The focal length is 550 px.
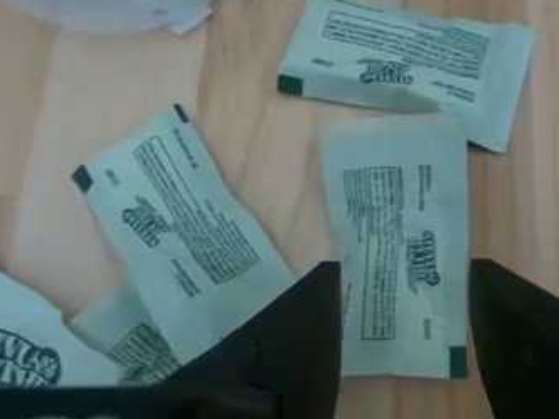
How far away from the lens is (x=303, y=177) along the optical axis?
13.8 cm

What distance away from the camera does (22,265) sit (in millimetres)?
147

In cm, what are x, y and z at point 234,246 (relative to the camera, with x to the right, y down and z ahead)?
(-1.0, 0.9, 13.4)

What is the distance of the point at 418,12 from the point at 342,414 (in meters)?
0.103

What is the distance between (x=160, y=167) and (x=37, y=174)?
34 millimetres

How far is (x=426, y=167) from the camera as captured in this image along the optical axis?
0.129 metres

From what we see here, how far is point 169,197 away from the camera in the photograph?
0.141 meters

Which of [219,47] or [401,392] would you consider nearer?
[401,392]

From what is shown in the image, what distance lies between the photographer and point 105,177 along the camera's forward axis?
5.80 inches

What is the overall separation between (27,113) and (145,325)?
2.68 inches

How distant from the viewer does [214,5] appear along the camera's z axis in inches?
6.01

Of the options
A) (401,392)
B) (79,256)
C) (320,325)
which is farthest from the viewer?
(79,256)

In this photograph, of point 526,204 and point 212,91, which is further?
point 212,91

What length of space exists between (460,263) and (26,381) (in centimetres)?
10.4

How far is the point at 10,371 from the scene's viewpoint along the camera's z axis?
139 millimetres

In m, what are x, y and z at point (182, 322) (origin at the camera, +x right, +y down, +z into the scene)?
(-0.021, 0.026, 0.130)

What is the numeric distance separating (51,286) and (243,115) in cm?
6.4

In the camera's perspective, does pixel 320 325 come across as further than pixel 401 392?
No

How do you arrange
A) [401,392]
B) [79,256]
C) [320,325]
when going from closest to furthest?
[320,325] < [401,392] < [79,256]

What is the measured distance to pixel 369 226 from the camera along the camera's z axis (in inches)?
5.15

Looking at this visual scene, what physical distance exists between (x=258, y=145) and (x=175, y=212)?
0.026m

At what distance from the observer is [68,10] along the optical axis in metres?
0.157

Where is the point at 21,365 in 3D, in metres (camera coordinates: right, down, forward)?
(-0.059, 0.036, 0.138)
